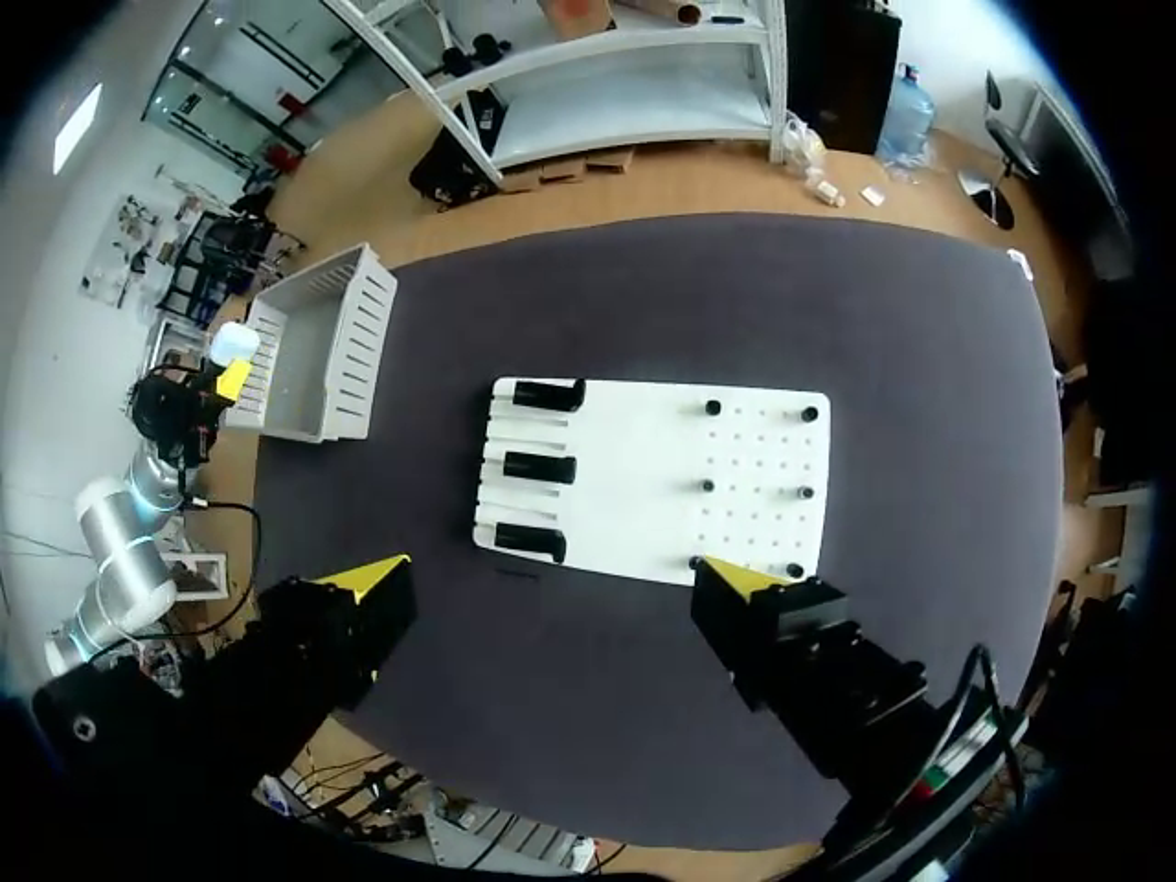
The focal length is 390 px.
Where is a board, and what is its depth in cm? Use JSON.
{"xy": [644, 498], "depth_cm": 30.1}
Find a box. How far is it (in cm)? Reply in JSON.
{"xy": [333, 351], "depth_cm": 35.9}
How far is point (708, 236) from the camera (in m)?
0.325
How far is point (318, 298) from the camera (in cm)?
51.2
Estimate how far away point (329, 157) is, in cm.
233.0
